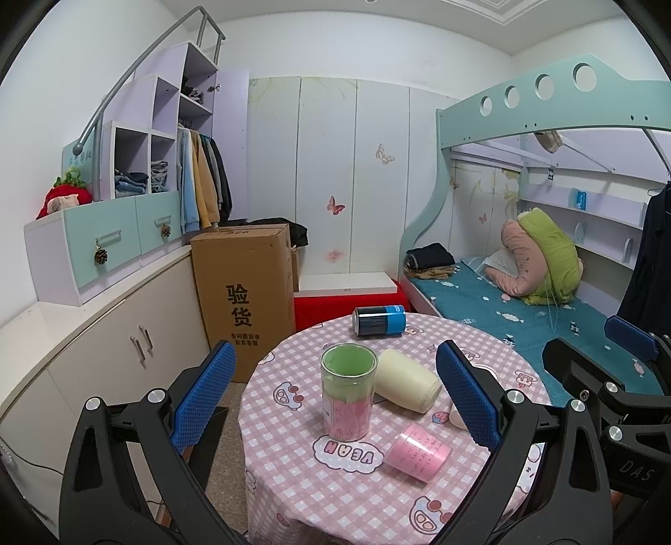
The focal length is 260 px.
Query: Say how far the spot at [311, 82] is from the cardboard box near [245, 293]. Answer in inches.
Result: ~58.9 inches
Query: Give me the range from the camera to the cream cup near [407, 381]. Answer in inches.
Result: ~13.7 inches
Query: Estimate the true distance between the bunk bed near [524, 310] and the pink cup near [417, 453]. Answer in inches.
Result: ~54.8 inches
